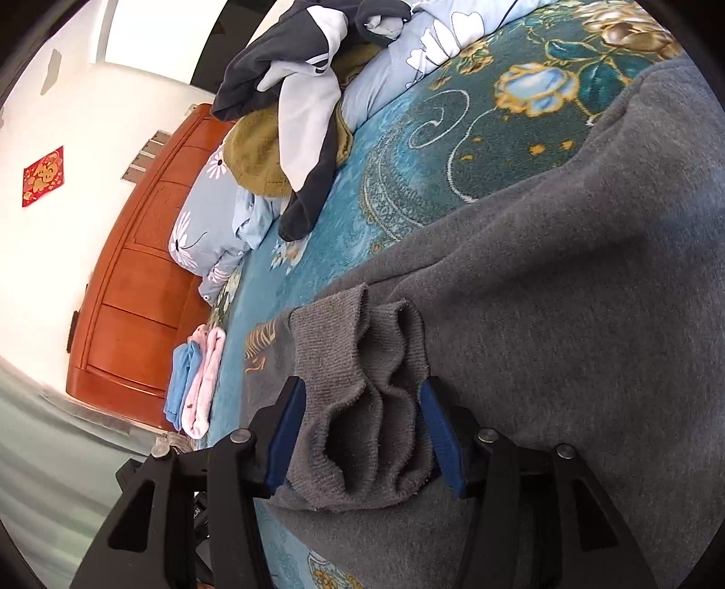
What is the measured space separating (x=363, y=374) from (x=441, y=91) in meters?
0.286

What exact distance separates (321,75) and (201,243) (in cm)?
68.0

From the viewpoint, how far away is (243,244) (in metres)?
0.673

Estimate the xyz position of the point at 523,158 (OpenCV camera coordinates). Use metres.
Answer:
(0.093, -0.089, 0.124)

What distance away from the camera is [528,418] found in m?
0.080

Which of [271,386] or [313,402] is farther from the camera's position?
[271,386]

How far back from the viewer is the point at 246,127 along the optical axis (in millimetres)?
411

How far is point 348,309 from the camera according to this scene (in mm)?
129

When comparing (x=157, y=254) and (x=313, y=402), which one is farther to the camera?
(x=157, y=254)

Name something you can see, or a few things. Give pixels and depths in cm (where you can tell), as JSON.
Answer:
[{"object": "sweatshirt", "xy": [566, 271]}, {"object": "ribbed grey cuff", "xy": [362, 399], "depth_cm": 11.5}, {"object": "wooden headboard", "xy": [135, 295], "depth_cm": 87.5}]

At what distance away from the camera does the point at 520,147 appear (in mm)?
126

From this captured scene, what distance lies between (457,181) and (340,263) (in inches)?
5.32

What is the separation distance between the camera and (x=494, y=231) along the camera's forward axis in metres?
0.080

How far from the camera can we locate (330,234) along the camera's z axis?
310 mm

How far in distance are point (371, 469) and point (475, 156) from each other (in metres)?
0.193

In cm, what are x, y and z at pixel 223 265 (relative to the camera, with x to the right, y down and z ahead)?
(-45.5, -15.3, 82.5)

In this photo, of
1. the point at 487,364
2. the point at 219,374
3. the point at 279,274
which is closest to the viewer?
the point at 487,364

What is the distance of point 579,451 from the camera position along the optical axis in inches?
2.36
